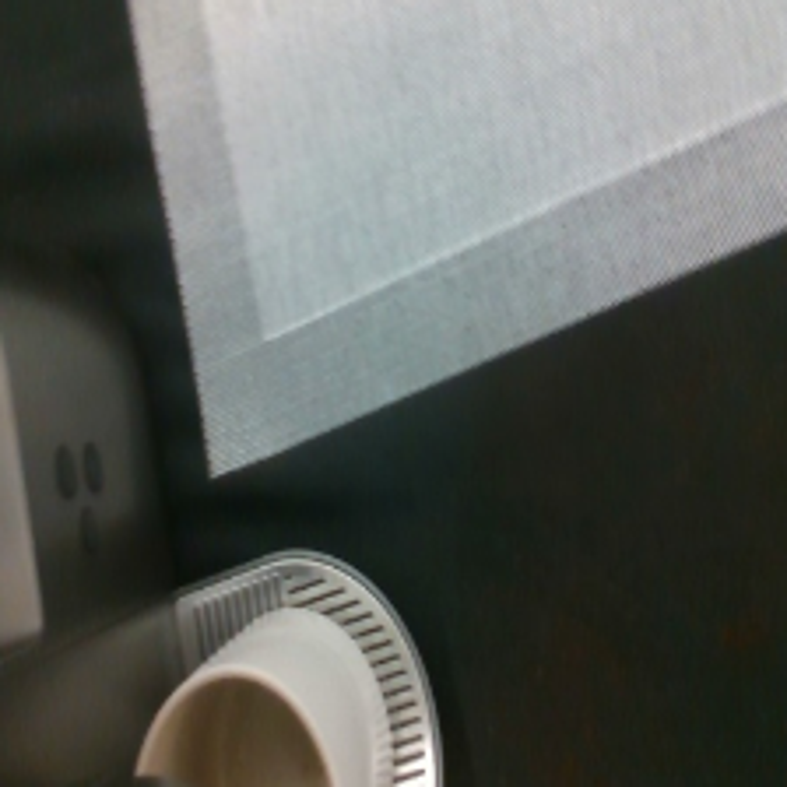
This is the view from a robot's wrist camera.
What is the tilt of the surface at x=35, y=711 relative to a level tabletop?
approx. 84 deg

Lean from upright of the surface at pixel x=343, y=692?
approx. 0 deg

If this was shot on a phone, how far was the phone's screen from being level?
approx. 10 deg

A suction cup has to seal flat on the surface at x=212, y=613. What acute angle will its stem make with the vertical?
approx. 4 deg

